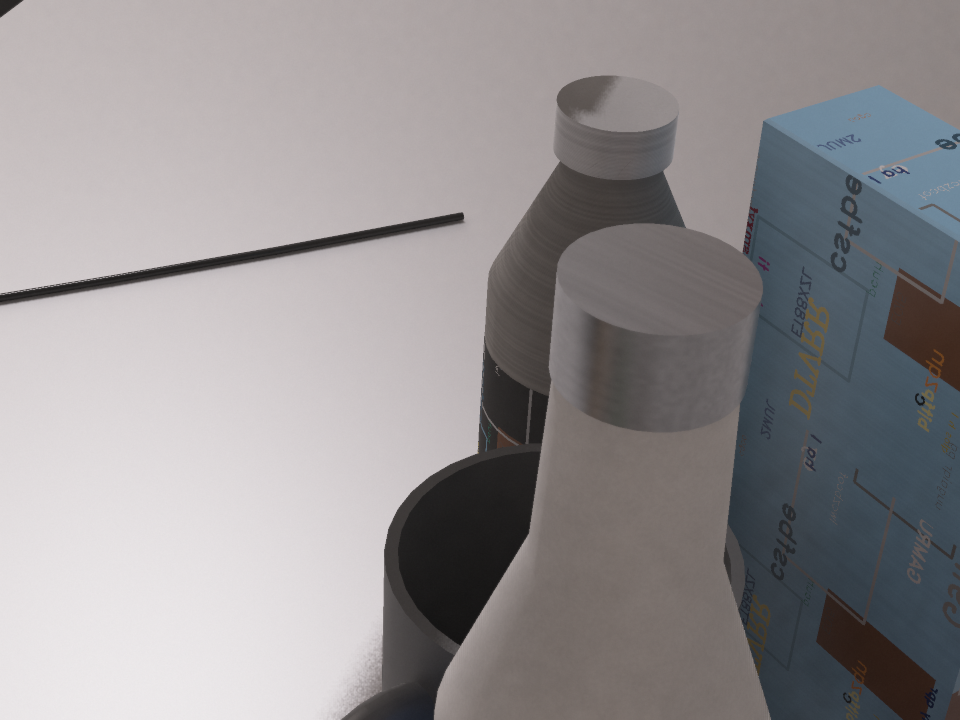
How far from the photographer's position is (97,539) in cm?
54.0

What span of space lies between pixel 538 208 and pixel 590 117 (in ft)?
0.10

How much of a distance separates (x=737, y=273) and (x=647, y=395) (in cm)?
2.4

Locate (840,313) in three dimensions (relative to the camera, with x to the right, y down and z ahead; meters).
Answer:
(0.083, -0.011, 0.395)

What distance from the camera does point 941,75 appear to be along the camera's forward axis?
840 millimetres

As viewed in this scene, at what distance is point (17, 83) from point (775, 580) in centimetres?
48.5

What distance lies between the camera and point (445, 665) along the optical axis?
14.10 inches

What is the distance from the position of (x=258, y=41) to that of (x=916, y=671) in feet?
1.74

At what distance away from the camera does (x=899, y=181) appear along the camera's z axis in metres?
0.38

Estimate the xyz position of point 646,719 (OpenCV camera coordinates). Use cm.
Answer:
(2.6, 5.7, 27.3)

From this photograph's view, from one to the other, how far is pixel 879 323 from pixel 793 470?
57 millimetres

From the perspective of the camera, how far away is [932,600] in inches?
15.65

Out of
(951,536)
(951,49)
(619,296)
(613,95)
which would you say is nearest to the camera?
(619,296)

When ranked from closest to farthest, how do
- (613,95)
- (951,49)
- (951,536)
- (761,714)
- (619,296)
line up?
(619,296) < (761,714) < (951,536) < (613,95) < (951,49)

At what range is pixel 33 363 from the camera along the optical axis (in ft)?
2.01

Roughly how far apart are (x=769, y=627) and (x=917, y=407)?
0.319 feet

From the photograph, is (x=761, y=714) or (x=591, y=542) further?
(x=761, y=714)

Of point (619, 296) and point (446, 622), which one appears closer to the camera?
point (619, 296)

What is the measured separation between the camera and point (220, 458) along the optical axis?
1.887 ft

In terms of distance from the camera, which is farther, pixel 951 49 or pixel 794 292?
pixel 951 49

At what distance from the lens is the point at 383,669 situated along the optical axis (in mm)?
394

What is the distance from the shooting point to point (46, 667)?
1.622 ft

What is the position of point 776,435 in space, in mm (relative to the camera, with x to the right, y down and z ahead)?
(74, 19, 428)
